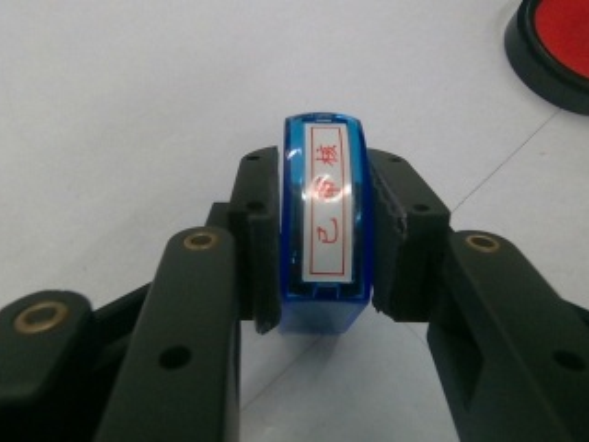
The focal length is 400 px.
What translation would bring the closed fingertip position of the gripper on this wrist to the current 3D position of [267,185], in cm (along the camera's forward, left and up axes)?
(-1.6, 1.0, 0.4)

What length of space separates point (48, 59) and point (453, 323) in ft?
0.593

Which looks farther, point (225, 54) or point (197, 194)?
point (225, 54)

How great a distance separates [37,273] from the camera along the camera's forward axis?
0.430ft

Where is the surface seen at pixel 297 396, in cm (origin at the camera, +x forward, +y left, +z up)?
(12.3, -0.1, -5.4)

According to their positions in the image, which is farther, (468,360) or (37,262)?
(37,262)

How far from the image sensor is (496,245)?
0.079 meters

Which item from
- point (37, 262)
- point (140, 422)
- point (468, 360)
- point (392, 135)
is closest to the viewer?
point (140, 422)

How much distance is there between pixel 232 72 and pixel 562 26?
0.145m

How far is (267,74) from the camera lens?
0.553 ft

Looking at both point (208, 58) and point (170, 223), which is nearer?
point (170, 223)

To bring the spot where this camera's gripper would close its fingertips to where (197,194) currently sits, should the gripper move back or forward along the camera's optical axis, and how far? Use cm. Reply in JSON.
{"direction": "forward", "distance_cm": 3.9}

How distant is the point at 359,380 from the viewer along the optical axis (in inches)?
4.97

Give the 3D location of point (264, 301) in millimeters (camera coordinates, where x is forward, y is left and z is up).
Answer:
(89, 7, -18)

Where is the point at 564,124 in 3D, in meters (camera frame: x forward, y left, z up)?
(0.169, -0.114, 0.041)

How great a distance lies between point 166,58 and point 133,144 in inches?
1.72

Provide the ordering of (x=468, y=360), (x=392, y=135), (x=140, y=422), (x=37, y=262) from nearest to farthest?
1. (x=140, y=422)
2. (x=468, y=360)
3. (x=37, y=262)
4. (x=392, y=135)

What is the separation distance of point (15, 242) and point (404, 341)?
0.443ft

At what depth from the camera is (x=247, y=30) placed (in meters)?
0.177

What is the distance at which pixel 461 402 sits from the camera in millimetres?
71

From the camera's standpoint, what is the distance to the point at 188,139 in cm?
15.4

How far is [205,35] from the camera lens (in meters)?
0.174

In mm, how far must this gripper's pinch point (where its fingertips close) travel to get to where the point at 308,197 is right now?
25

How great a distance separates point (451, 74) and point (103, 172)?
150mm

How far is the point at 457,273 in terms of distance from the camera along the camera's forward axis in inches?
2.89

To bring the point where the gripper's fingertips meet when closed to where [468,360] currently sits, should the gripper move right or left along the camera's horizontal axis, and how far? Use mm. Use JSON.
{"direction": "right", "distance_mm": 28}

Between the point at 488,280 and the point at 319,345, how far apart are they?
73 millimetres
